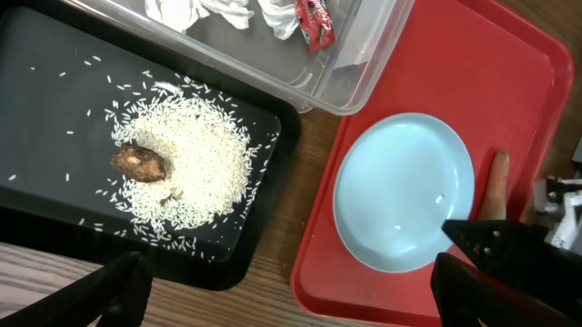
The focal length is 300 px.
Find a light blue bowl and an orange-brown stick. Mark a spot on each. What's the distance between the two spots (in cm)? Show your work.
Light blue bowl: at (405, 182), depth ≈ 35.3 cm
Orange-brown stick: at (494, 203), depth ≈ 37.0 cm
Difference in the image plane ≈ 12.4 cm
Depth difference = 37.0 − 35.3 = 1.7 cm
Distance = √(difference in the image plane² + depth difference²) = √(12.4² + 1.7²) = 12.5 cm
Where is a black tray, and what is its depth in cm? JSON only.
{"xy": [47, 100], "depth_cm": 24.8}
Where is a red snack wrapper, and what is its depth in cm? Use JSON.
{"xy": [312, 26], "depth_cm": 26.0}
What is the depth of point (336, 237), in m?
0.342
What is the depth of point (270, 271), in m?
0.327
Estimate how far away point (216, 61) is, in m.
0.196
